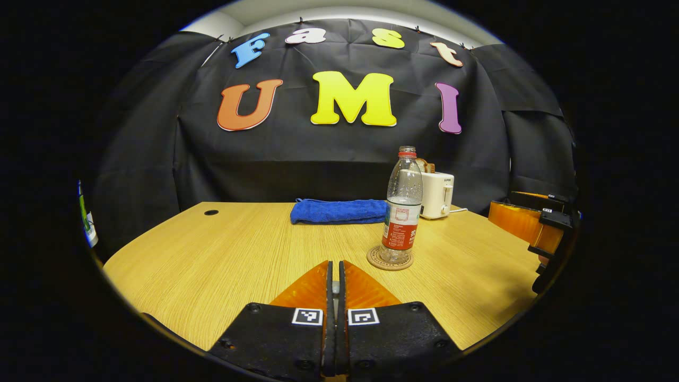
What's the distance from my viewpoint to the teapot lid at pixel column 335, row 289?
~99 mm
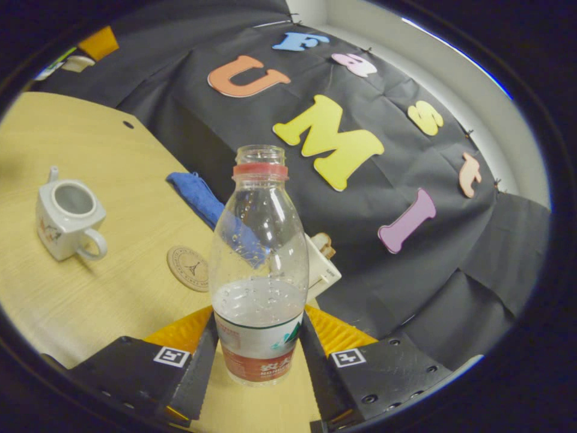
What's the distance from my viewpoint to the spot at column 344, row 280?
~674 mm
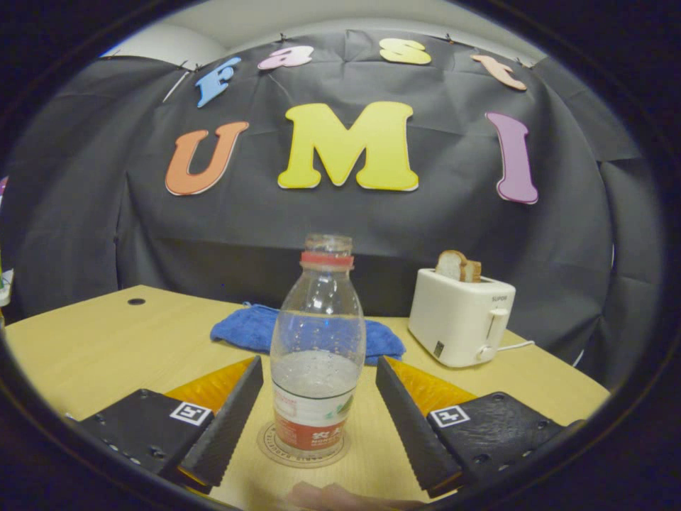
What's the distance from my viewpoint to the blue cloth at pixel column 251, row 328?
~359 mm
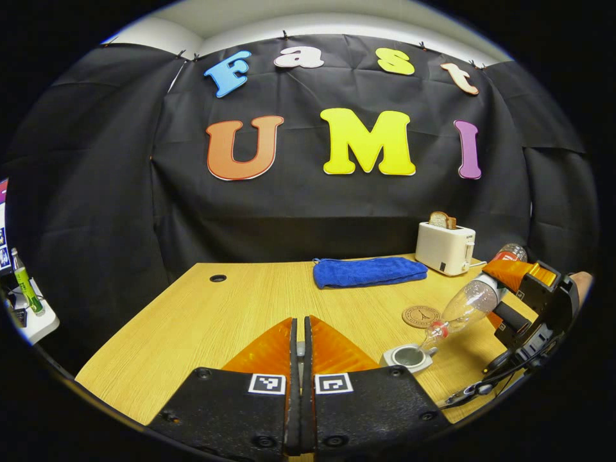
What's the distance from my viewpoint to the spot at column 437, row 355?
~224 mm
